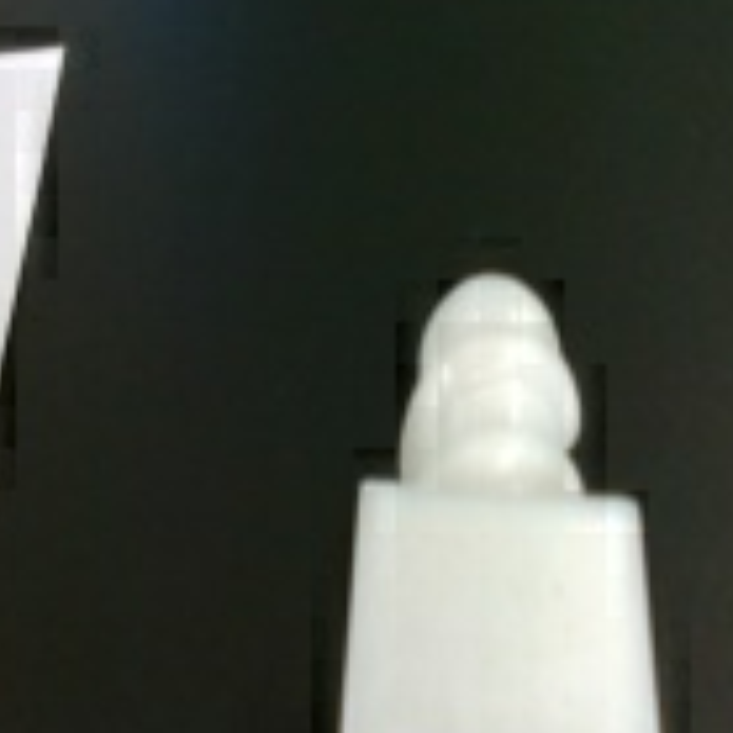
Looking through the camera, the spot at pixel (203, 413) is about 6 in away.
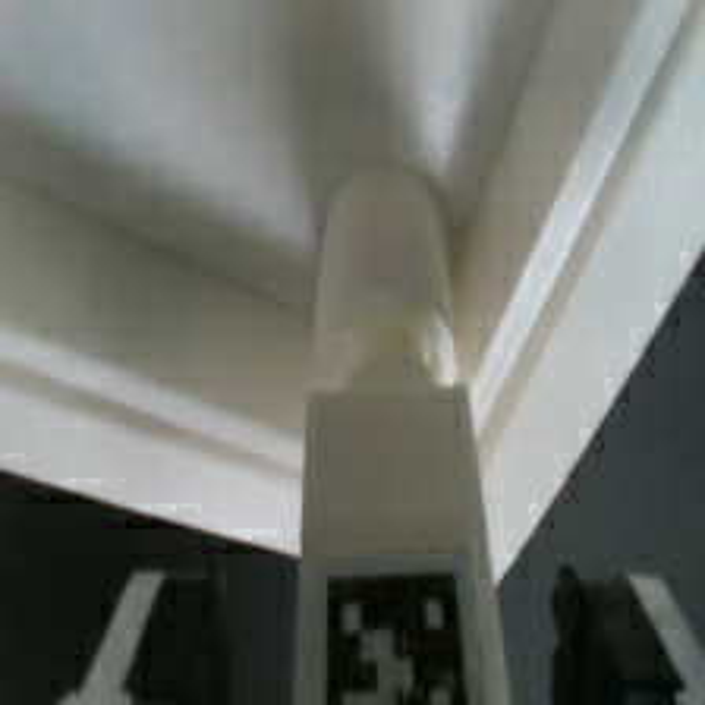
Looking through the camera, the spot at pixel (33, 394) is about 5 in away.
